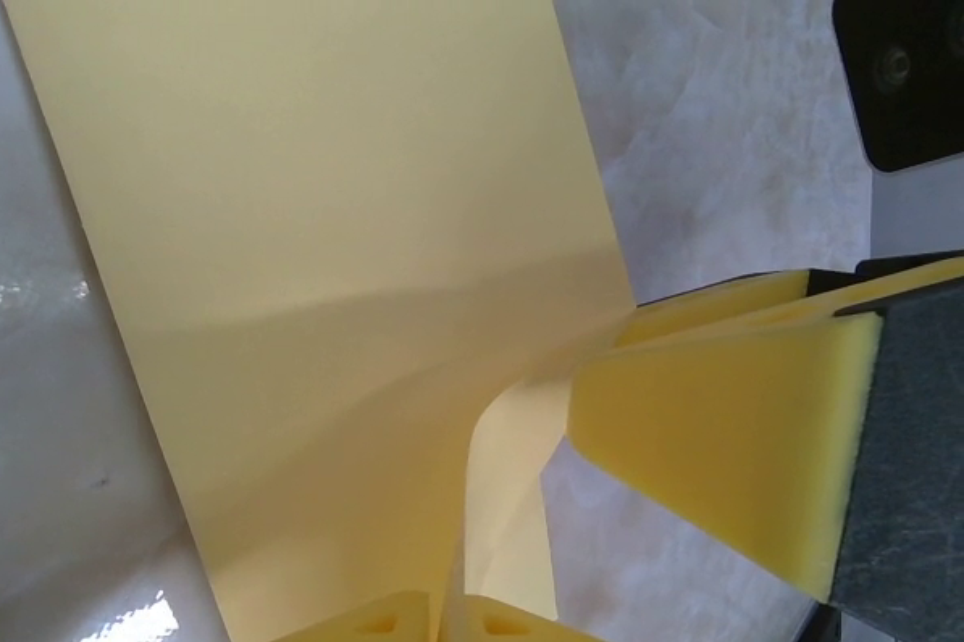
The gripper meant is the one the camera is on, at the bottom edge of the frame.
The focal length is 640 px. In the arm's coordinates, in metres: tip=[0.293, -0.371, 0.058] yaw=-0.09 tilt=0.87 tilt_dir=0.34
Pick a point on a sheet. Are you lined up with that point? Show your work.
Sheet: at (335, 242)
Spot straight below the gripper: (290, 553)
Offset right in the picture ~ 0.012 m
Offset up in the picture ~ 0.058 m
Picture right, in the arm's axes = (cos(yaw), sin(yaw)) = (cos(-0.09), sin(-0.09)) = (0.996, -0.090)
Picture up, in the arm's axes = (-sin(yaw), cos(yaw)) = (0.090, 0.996)
Move = offset right * picture right + offset up * picture up = 0.012 * (0.996, -0.090) + 0.058 * (0.090, 0.996) = (0.017, 0.057) m
Target = tip + move = (0.293, -0.371) + (0.017, 0.057) = (0.310, -0.314) m
Distance to move = sqrt(0.017**2 + 0.057**2) = 0.059 m
Lined up (within 0.02 m)? 0.059 >= 0.02, so no
